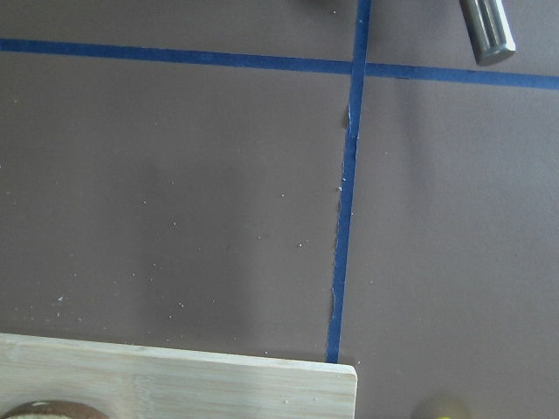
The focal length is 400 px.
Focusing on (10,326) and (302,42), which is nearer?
(302,42)

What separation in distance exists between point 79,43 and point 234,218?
0.188 m

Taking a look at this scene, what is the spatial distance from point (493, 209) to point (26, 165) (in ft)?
1.254

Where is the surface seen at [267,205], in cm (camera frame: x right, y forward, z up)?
(-1.0, 32.8, 0.2)

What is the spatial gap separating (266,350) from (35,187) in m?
0.235

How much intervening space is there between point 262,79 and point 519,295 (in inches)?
10.70

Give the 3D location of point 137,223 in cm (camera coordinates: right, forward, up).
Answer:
(-11.8, 33.3, -1.2)

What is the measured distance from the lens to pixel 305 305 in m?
0.334

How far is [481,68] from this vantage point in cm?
31.7

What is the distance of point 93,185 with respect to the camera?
0.331 metres

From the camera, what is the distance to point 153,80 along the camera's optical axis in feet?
1.061

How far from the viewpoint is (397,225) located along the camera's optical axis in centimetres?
32.7

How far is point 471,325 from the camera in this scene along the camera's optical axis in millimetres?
332

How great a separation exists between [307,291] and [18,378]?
0.247 metres

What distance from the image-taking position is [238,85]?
32.2 centimetres

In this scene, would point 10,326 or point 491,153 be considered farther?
point 10,326

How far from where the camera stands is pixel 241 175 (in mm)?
327

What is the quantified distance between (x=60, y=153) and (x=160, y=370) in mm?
195

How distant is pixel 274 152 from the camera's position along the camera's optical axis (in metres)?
0.325

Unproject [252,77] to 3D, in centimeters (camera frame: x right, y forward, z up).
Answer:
(-2.2, 32.1, 10.4)
